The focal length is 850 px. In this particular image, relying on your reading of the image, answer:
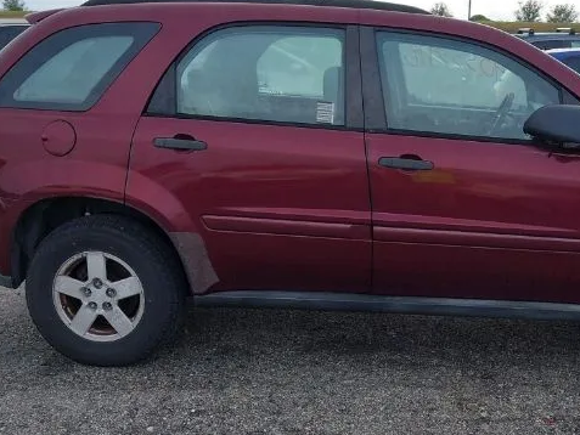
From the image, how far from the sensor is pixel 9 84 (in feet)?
13.7

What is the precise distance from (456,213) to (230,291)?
114cm

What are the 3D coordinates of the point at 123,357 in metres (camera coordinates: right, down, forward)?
(-0.79, 0.67, 4.11)

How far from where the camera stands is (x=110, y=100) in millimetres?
4011

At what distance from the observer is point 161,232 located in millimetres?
4081

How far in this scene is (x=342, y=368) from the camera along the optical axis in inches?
162

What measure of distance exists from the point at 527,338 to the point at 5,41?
29.1 ft

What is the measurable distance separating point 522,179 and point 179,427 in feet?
5.93

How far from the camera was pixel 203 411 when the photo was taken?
3.69m

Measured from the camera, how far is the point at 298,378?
4.01 metres

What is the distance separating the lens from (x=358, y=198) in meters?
3.78

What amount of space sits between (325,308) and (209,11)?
4.89 feet

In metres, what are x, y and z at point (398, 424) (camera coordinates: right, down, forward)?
(0.45, 0.87, 3.52)

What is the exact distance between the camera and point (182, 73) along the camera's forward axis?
3987 mm

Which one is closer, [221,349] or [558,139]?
[558,139]

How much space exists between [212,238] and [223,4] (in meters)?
1.11

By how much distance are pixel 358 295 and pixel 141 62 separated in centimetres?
148

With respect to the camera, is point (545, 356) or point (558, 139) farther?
point (545, 356)

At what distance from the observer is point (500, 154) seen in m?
3.68

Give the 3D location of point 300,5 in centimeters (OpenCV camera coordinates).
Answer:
(5, -100, 404)
